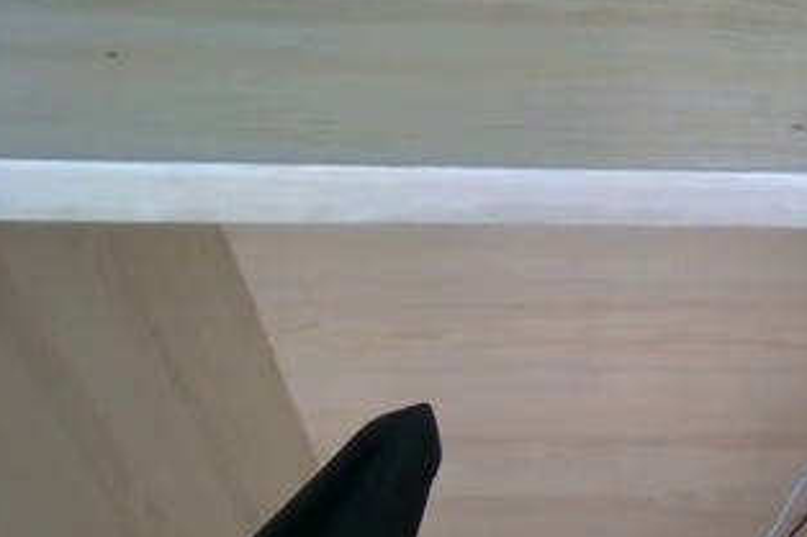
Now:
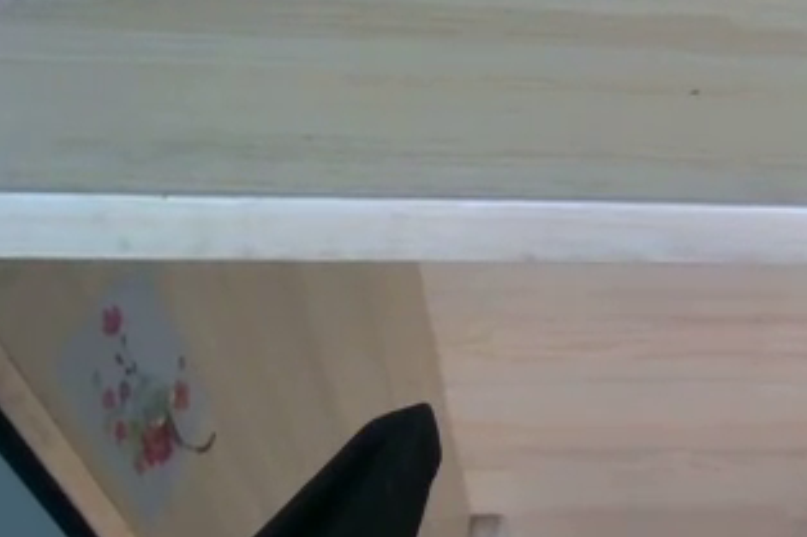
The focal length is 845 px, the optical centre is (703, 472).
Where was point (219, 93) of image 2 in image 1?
out of view
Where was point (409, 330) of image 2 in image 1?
[212, 315]
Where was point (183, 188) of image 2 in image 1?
out of view
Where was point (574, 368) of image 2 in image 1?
[406, 356]
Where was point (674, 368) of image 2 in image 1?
[508, 356]
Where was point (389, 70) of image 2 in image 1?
out of view
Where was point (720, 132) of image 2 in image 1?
[52, 86]
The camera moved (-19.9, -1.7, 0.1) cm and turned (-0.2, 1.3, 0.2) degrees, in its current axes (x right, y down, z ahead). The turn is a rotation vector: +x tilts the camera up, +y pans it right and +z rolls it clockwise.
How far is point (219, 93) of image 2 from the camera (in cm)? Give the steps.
Same point in image 1: out of view, so can't triangulate
Estimated depth ≈ 23.2 cm
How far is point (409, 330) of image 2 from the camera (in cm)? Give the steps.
Same point in image 1: (212, 315)
Lens distortion: small
With the camera's turn undone = (212, 315) rotated by (0.2, -1.3, -0.2) degrees = (185, 312)
Parallax in x = 185 - 409 = -224 px
Pixels from centre = 185 - 703 = -518 px
Depth = (focal length * move right - pixels from centre * move ahead) / parallax = (845 * (-19.9) - (-518) * 0.1) / (-224) = (-16815.5 - (-51.8)) / (-224) = -16763.7 / (-224) = 74.8 cm
